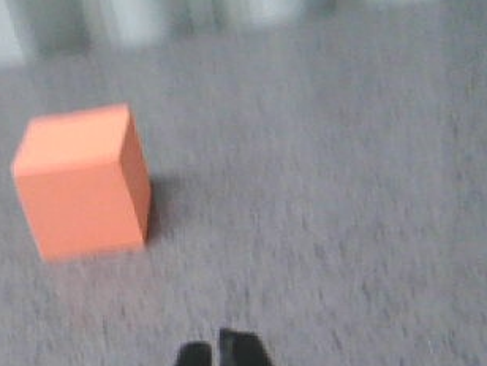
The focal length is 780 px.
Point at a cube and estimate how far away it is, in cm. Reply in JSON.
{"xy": [79, 173], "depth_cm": 41.4}
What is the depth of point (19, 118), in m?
0.621
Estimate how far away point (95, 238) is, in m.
0.438
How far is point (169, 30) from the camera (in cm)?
73.2
